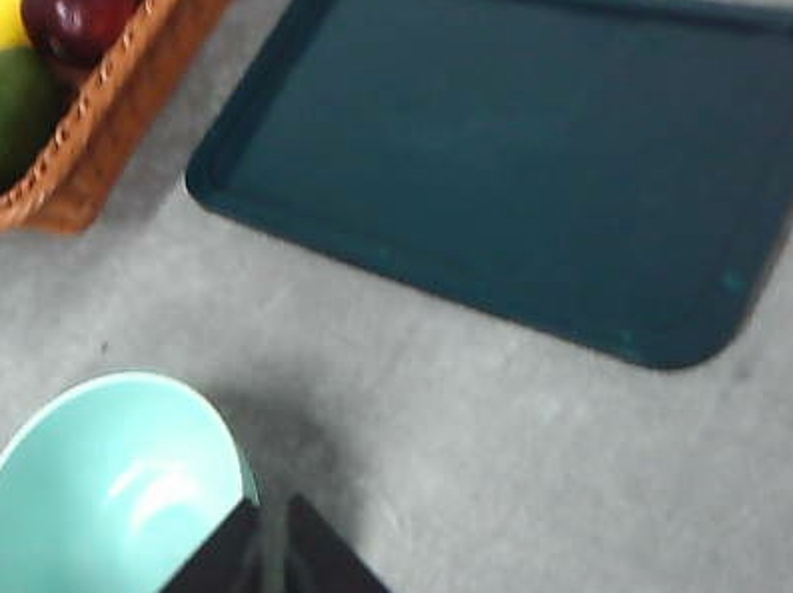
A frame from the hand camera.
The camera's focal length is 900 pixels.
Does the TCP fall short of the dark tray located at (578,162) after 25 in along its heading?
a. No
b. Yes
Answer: a
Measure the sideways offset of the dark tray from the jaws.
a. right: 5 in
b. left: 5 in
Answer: a
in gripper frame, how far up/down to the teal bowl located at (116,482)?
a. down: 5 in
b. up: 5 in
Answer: a
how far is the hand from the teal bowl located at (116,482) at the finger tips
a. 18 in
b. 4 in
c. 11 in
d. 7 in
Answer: c
